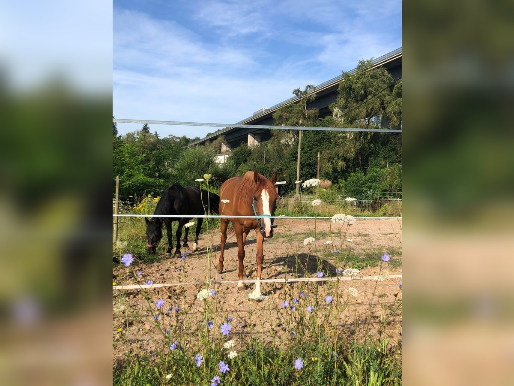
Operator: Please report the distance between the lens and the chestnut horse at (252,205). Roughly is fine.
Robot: It's about 181 in away.
